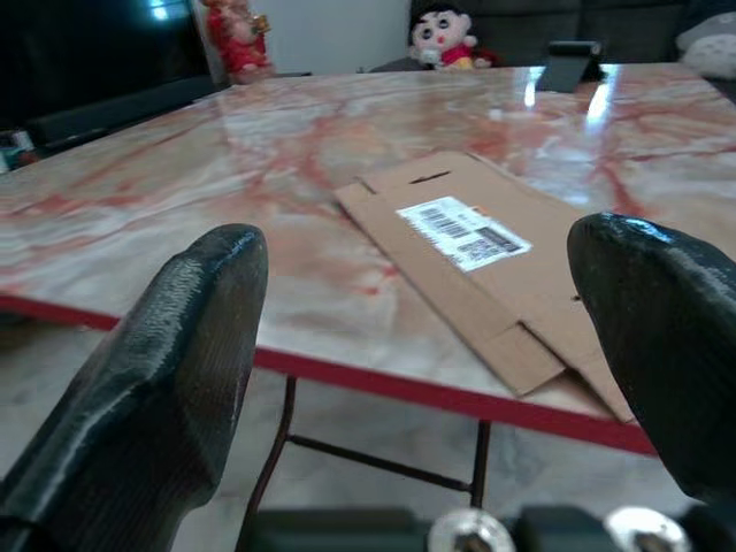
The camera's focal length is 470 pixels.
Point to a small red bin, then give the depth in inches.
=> I'd need a view that shows the small red bin, and this one doesn't.
what's the real distance point (610, 194) to the white barcode label at (461, 231)
Roughly is fine. Reply in plain English.
=> approx 6 inches
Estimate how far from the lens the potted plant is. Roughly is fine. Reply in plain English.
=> There isn't a potted plant in this view.
